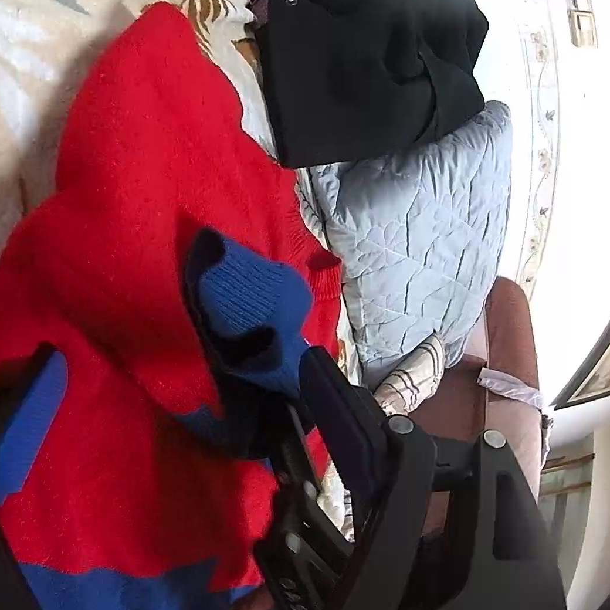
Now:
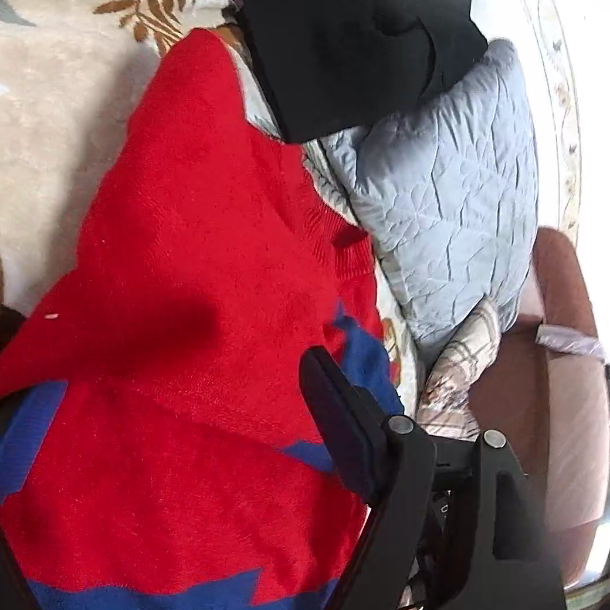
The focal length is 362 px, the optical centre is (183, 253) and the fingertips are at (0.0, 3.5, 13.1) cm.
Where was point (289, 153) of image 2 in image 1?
[284, 177]
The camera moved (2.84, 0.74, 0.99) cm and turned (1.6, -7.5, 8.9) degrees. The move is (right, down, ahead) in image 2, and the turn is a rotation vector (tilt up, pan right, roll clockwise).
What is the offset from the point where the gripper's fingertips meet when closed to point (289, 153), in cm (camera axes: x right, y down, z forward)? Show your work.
Same point in image 1: (284, 177)
Lens distortion: small
Corrected for the turn = (284, 177) rotated by (-1.6, 7.5, -8.9) degrees = (323, 165)
Parallax in x = 323 - 289 = 34 px
Pixels from centre = 323 - 183 = 140 px
Depth = (focal length * move right - pixels from centre * move ahead) / parallax = (362 * 2.84 - 140 * 0.99) / 34 = (1028.08 - 138.6) / 34 = 889.48 / 34 = 26.2 cm
Right of the camera ≈ 8.2 cm
Down from the camera ≈ -7.6 cm
Offset = (right, down, depth) - fingertips = (8.2, -7.6, 26.2) - (0.0, 3.5, 13.1) = (8.2, -11.1, 13.1) cm
Between the fingers? no
